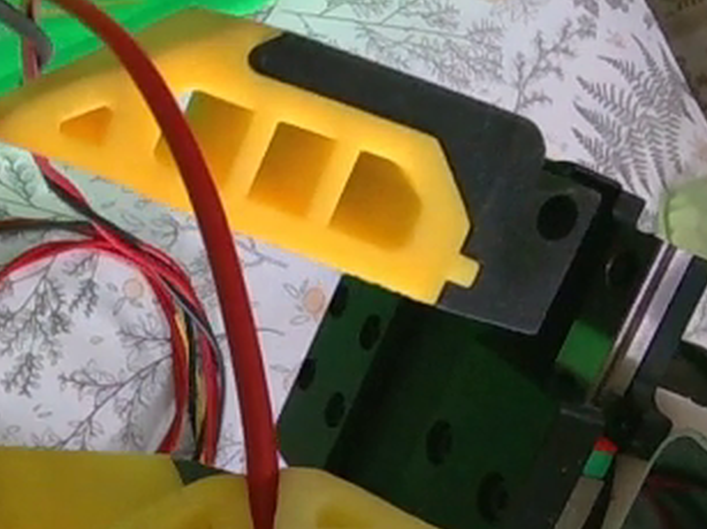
what depth is the spot at pixel x=19, y=159 at
[m]
=> The spot at pixel x=19, y=159 has a depth from the camera of 0.370 metres.
what depth is the spot at pixel x=312, y=385 at
[m]
=> The spot at pixel x=312, y=385 has a depth from the camera of 0.174 metres.
what depth is the spot at pixel x=164, y=238 at
[m]
=> The spot at pixel x=164, y=238 has a depth from the camera of 0.403 metres.
what depth is the spot at pixel x=639, y=495 at
[m]
=> The spot at pixel x=639, y=495 has a depth from the camera of 0.140 metres.
what depth is the spot at pixel x=689, y=125 at
[m]
=> The spot at pixel x=689, y=125 has a depth from the camera of 0.645 metres.
what depth is the spot at pixel x=383, y=458 at
[m]
=> The spot at pixel x=383, y=458 has a depth from the camera of 0.156 metres.
How far off is the spot at pixel x=164, y=238 from the spot at pixel x=639, y=495? [m]
=> The real-world distance between the spot at pixel x=639, y=495 and the spot at pixel x=164, y=238 is approximately 0.296 metres.
